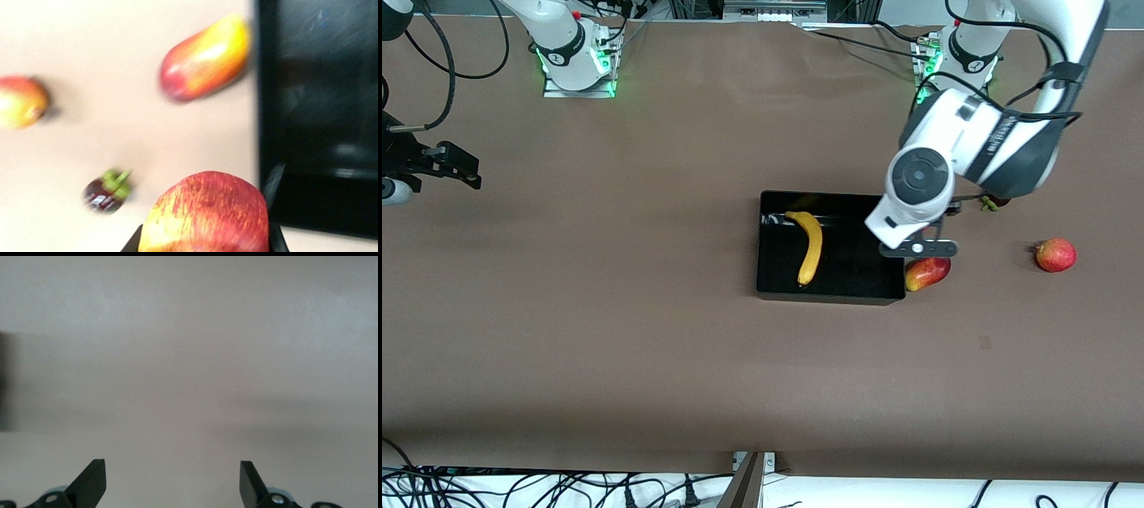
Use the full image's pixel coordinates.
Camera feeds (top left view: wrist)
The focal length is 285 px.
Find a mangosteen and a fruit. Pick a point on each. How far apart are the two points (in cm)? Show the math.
Mangosteen: at (105, 190), depth ~ 42.4 cm
Fruit: at (17, 100), depth ~ 38.9 cm
Difference across the image ~ 17.0 cm
Depth difference = 42.4 - 38.9 = 3.5 cm
Total distance = sqrt(difference across the image**2 + depth difference**2) = sqrt(17.0**2 + 3.5**2) = 17.4 cm
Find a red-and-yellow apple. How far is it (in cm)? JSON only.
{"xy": [204, 236], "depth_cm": 12.8}
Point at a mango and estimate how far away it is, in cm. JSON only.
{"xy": [204, 59], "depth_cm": 28.6}
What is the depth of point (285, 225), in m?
0.280
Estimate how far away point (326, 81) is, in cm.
31.3
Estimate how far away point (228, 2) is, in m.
0.310
